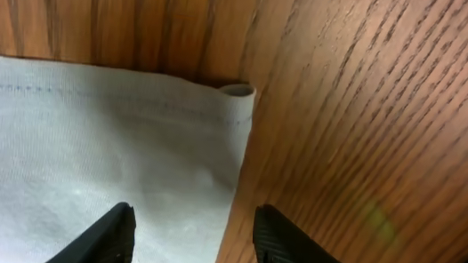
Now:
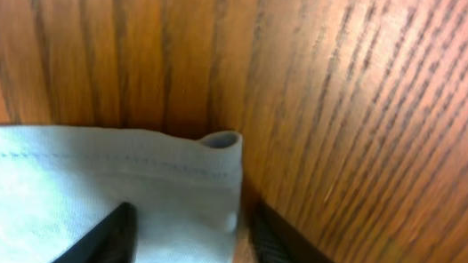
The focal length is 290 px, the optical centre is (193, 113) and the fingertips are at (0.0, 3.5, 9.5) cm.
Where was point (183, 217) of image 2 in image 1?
[191, 163]
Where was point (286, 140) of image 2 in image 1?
[304, 101]
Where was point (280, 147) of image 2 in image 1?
[298, 107]
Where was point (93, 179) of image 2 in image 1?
[111, 120]
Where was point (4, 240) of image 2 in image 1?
[16, 172]
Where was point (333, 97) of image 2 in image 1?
[353, 65]
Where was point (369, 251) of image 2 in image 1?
[358, 212]
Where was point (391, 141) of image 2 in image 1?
[397, 111]
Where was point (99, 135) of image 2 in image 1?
[123, 77]
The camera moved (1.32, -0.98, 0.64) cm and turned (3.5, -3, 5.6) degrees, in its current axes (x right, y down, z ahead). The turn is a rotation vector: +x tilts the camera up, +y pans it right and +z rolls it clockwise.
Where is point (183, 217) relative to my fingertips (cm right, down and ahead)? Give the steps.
Same point in image 1: (191, 163)
Lens distortion: small
Without the rotation = (191, 163) rotated by (-3.5, 3, -5.6) degrees = (212, 181)
Parallax in y = 181 - 217 = -36 px
Pixels from centre = 181 - 113 = 68 px
Depth = (focal length · move down - pixels from centre · move ahead) / parallax = (290 · (-0.98) - 68 · 0.64) / (-36) = (-284.2 - 43.52) / (-36) = -327.72 / (-36) = 9.1 cm
Right of the camera = (x - centre x) · depth / focal length = (183 - 193) · 9.1 / 290 = -0.3 cm
Down from the camera = (y - centre y) · depth / focal length = (217 - 113) · 9.1 / 290 = 3.3 cm
Offset = (right, down, depth) - fingertips = (-0.3, 3.3, 9.1) - (0.0, 3.5, 9.5) = (-0.3, -0.2, -0.4) cm
Between the fingers? yes
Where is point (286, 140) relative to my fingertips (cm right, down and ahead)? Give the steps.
Same point in image 1: (304, 101)
Lens distortion: small
Without the rotation = (304, 101) rotated by (-3.5, 3, -5.6) degrees = (321, 107)
Parallax in x = 321 - 286 = 35 px
Pixels from centre = 321 - 193 = 128 px
Depth = (focal length · move right - pixels from centre · move ahead) / parallax = (290 · 1.32 - 128 · 0.64) / 35 = (382.8 - 81.92) / 35 = 300.88 / 35 = 8.6 cm
Right of the camera = (x - centre x) · depth / focal length = (286 - 193) · 8.6 / 290 = 2.8 cm
Down from the camera = (y - centre y) · depth / focal length = (140 - 113) · 8.6 / 290 = 0.8 cm
Offset = (right, down, depth) - fingertips = (2.8, 0.8, 8.6) - (0.0, 3.5, 9.5) = (2.8, -2.7, -0.9) cm
Between the fingers? no
